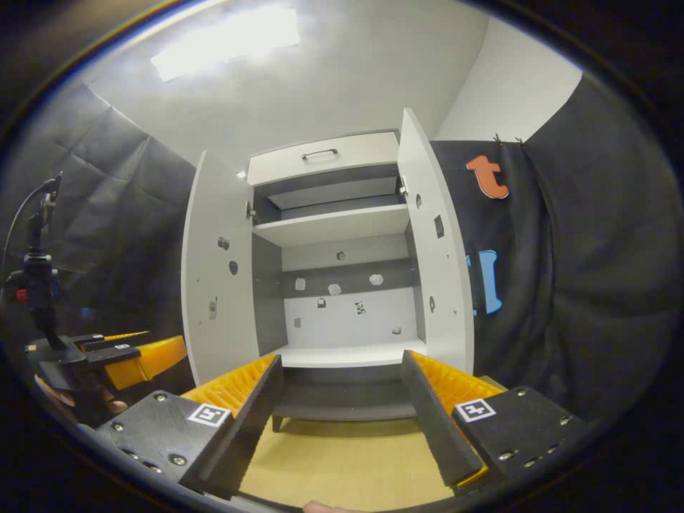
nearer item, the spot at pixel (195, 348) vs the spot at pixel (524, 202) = The spot at pixel (195, 348).
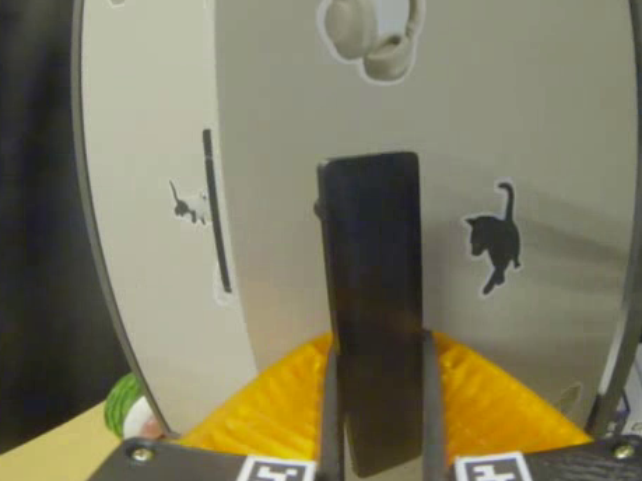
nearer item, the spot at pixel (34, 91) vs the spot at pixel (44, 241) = The spot at pixel (34, 91).
